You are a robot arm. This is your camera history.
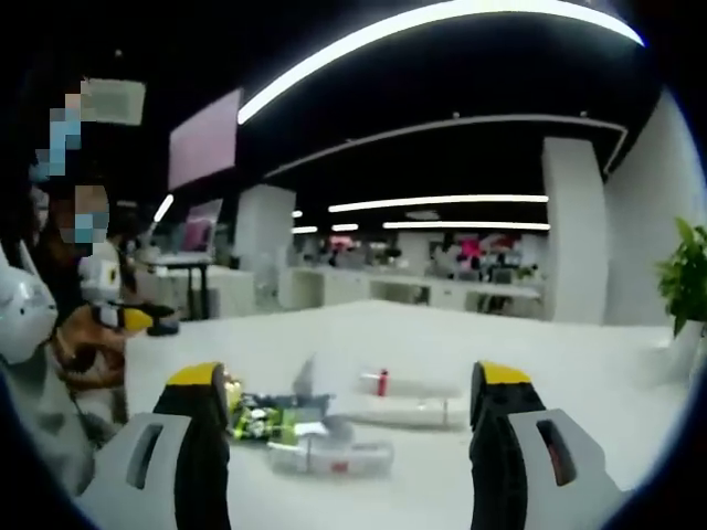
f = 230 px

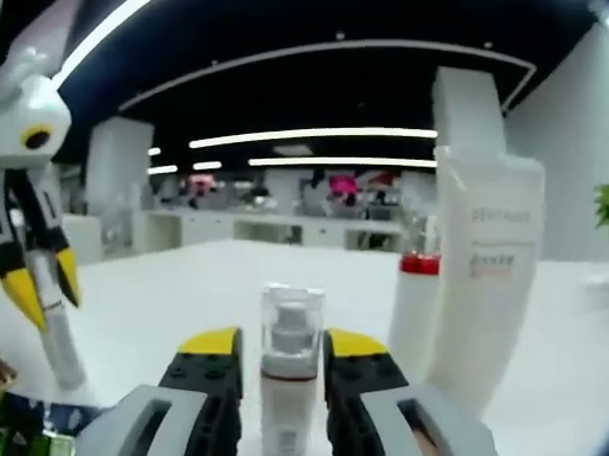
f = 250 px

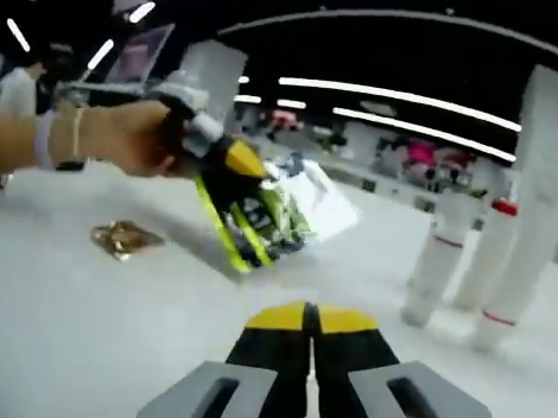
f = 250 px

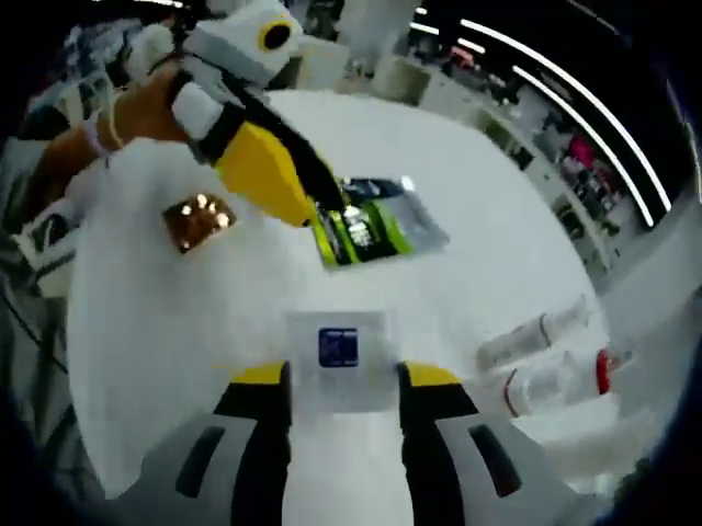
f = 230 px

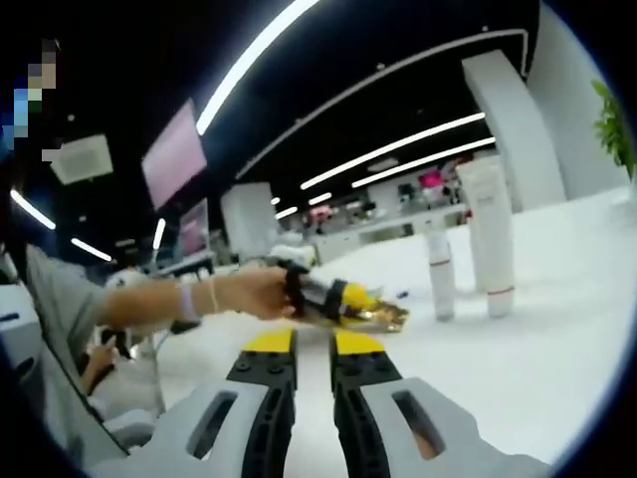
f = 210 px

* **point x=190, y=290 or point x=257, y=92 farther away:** Point x=257, y=92.
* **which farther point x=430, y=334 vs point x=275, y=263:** Point x=275, y=263.
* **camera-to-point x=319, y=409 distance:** 145 millimeters.
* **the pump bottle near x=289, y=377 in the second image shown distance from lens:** 99 millimeters.
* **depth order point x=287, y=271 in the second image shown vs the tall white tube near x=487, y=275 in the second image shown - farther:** Point x=287, y=271 in the second image shown.
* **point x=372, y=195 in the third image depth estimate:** 995 millimeters.
